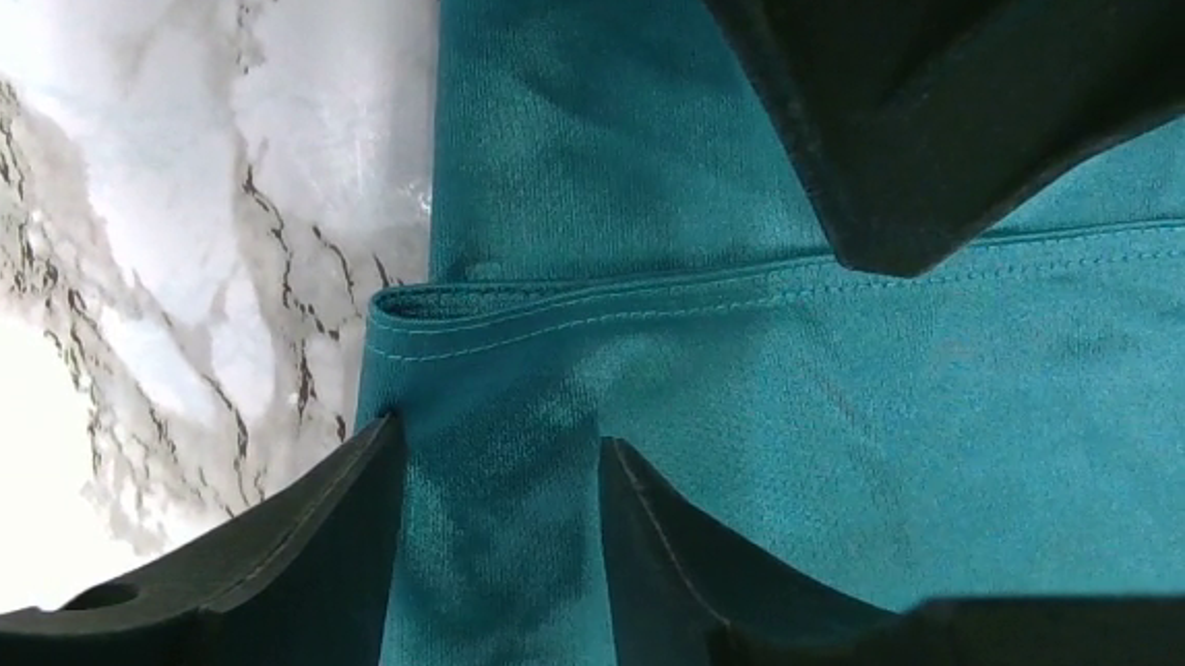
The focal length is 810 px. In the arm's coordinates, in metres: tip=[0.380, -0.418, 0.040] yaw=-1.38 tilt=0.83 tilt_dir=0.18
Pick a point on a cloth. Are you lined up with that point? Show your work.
Cloth: pixel (966, 429)
Going straight down, the gripper lands at: (495, 447)
Error right in the image ~ 0.097 m
Error up in the image ~ 0.003 m
Image right, in the arm's axes = (cos(yaw), sin(yaw)) = (cos(-1.38), sin(-1.38)) = (0.190, -0.982)
Image up, in the arm's axes = (-sin(yaw), cos(yaw)) = (0.982, 0.190)
Move = error right * image right + error up * image up = 0.097 * (0.190, -0.982) + 0.003 * (0.982, 0.190) = (0.021, -0.095) m
New position = tip + move = (0.380, -0.418) + (0.021, -0.095) = (0.401, -0.513) m
Distance to move = sqrt(0.021**2 + (-0.095)**2) = 0.097 m
Lined up (within 0.02 m)? 0.097 >= 0.02, so no
